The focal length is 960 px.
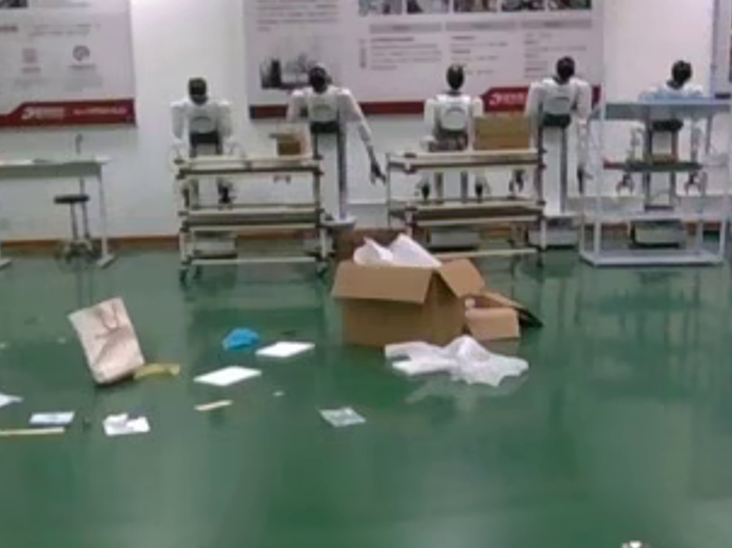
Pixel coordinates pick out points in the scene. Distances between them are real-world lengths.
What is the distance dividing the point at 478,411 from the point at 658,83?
3526mm

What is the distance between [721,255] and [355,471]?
12.845 feet

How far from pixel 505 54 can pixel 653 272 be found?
1681mm

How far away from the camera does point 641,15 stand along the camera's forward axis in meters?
6.189

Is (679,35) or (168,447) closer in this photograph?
(168,447)

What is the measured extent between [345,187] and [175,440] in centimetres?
289.5

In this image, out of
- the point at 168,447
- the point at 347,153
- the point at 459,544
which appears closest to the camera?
the point at 459,544

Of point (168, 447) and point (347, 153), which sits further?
point (347, 153)

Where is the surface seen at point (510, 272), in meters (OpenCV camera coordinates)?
(0.880, 0.003, 5.874)

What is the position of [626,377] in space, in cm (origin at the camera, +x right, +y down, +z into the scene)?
(106.6, 42.7, 389.5)

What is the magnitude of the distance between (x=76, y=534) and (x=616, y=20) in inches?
193.52

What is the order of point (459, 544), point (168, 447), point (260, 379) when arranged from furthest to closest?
point (260, 379)
point (168, 447)
point (459, 544)

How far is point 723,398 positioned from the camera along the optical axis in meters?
3.607

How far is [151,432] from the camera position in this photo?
3337 mm

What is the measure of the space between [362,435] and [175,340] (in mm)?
1681

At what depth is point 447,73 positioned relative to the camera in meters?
6.023

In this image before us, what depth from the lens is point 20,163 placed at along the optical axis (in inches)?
237.38

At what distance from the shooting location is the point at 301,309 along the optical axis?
5.162 metres

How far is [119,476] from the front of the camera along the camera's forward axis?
2971mm

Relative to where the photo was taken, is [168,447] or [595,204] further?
[595,204]

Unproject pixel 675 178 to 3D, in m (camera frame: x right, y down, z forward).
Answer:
(1.941, -0.590, 6.090)

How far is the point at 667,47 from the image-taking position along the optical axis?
245.28 inches

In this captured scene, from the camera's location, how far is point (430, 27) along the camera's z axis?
20.310 ft
